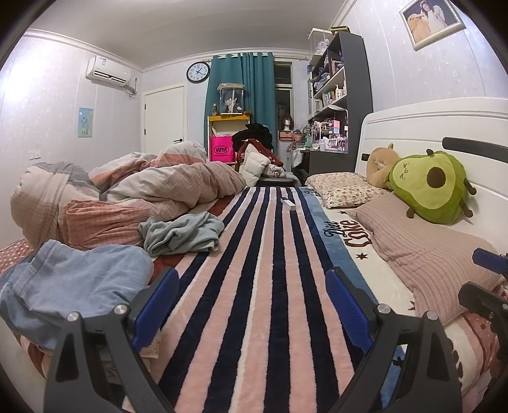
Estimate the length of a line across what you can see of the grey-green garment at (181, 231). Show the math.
Actual size: about 10.5 cm
Edges: (180, 216), (184, 253)
Size in pixels = sqrt((184 - 180)^2 + (253 - 216)^2) = 37 px
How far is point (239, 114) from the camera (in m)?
2.579
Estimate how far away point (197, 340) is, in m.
0.257
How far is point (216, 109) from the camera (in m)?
2.647
